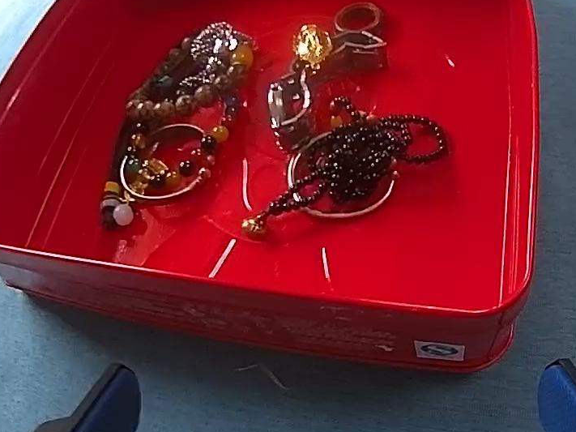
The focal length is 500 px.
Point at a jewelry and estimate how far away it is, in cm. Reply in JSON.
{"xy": [345, 163], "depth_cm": 20.1}
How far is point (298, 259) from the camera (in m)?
0.20
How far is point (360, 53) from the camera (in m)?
0.23
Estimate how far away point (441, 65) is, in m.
0.24
